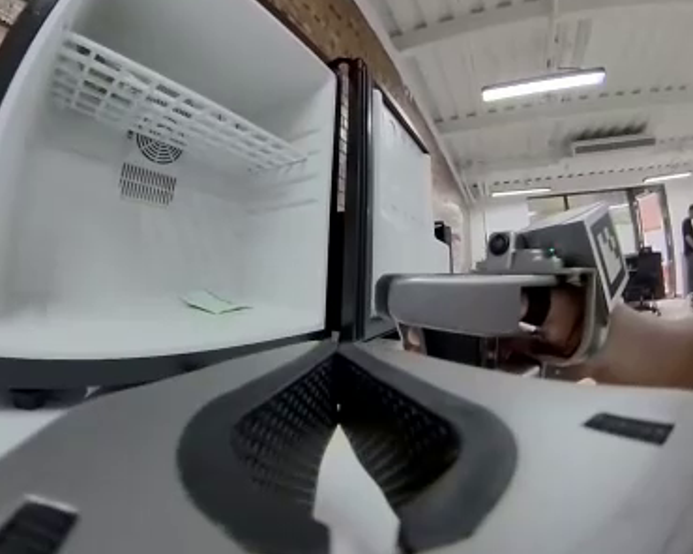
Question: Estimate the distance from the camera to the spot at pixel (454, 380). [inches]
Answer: 3.3

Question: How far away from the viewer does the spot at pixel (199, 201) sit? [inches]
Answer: 16.5

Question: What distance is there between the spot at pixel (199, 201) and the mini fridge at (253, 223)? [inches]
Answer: 4.0

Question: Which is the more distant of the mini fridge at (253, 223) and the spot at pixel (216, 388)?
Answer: mini fridge at (253, 223)

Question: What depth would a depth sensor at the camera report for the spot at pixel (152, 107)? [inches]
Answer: 9.6

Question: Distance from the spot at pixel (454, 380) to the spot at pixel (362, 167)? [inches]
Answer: 14.2

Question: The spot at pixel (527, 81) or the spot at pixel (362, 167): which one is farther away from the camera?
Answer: spot at pixel (527, 81)

